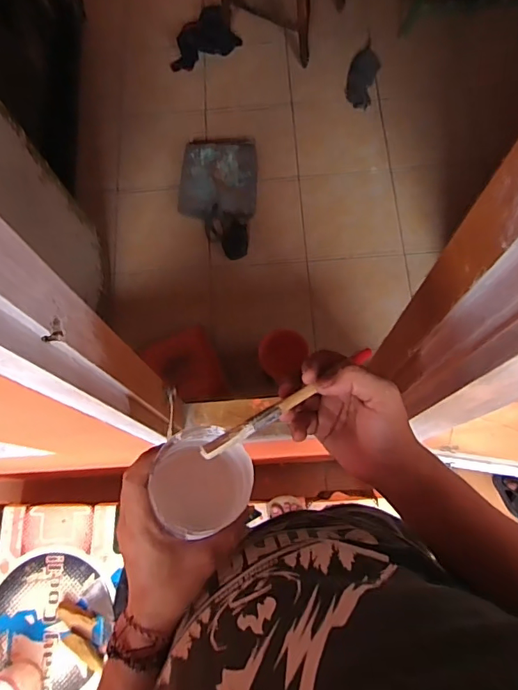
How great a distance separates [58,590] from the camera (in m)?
1.310

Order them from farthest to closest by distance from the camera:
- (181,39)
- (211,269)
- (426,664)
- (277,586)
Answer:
(181,39) > (211,269) > (277,586) > (426,664)

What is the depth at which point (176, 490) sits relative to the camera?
1.639ft

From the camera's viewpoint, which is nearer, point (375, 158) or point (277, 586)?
point (277, 586)

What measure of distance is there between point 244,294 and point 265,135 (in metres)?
0.732

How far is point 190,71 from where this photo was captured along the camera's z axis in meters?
2.181

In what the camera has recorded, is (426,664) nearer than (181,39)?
Yes

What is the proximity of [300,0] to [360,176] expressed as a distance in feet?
2.372

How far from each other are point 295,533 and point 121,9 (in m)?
2.727

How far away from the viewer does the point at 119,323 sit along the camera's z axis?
1.896 m

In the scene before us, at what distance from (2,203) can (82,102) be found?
1.035m

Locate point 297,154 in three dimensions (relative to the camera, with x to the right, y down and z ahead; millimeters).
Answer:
(167, -823, 2055)

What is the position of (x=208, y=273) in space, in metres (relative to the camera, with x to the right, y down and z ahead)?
(-0.206, -0.292, 1.952)

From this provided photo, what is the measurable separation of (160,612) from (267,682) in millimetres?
139

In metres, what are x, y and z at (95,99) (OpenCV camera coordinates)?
(-0.703, -1.056, 2.052)

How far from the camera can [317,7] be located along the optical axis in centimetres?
227.9

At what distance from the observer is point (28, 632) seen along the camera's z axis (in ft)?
4.259

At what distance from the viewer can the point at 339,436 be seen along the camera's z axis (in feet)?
1.337

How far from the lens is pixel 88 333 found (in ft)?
1.744

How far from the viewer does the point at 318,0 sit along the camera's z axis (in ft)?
7.410

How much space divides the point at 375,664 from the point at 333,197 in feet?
6.396

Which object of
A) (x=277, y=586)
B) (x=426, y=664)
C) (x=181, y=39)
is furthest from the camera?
(x=181, y=39)

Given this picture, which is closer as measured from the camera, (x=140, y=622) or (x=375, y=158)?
(x=140, y=622)
